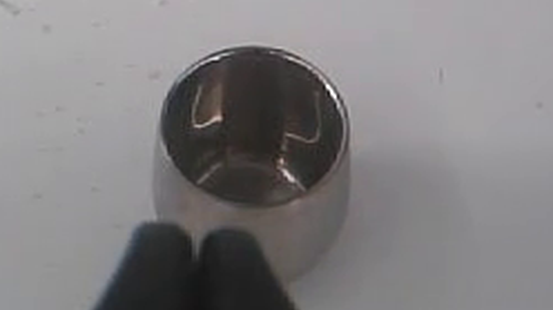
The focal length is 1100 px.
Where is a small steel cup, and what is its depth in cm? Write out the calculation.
Position in the image: (255, 132)
Edges: (162, 110), (347, 193)
Span in the image = sqrt((347 - 162)**2 + (193 - 110)**2) = 203 px
True span ~ 7.3 cm
Distance = focal length * true span / span in the image = 1100 * 7.3 / 203 = 39.6 cm
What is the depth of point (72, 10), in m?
0.515
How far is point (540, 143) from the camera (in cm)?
46.3
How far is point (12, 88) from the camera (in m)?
0.487
